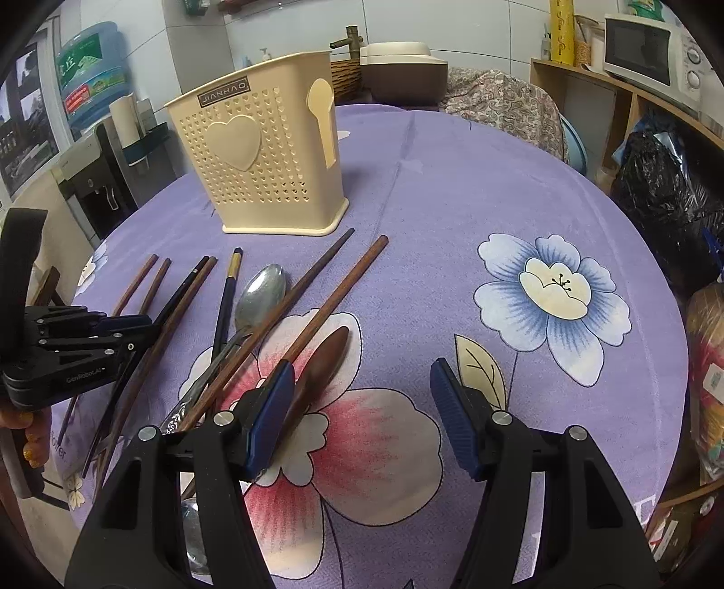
**Question:** How far back from the lens is the round table at (453, 190) (cm)? Number only.
**Answer:** 27.1

**Question:** Which of the two, point (204, 220) or the dark wooden spoon at (326, 358), is further from the camera?
**Answer:** point (204, 220)

**Question:** Which one is less deep in the scene, point (405, 100) or point (523, 220)?
**Answer:** point (523, 220)

**Question:** Point (441, 110) vs point (472, 425): how much deeper into the scene is the first (cm)? Number only.
**Answer:** 54.5

**Question:** How far is point (183, 307) from where the picture was taken (cm)? Number only.
**Answer:** 20.1

**Question:** 49 cm: is point (475, 257) farther than that from the camera? Return a boolean.
**Answer:** False

**Question:** How distant is the round table at (453, 190) from the dark wooden spoon at (326, 358) (cm)? Number only.
**Answer:** 22.0

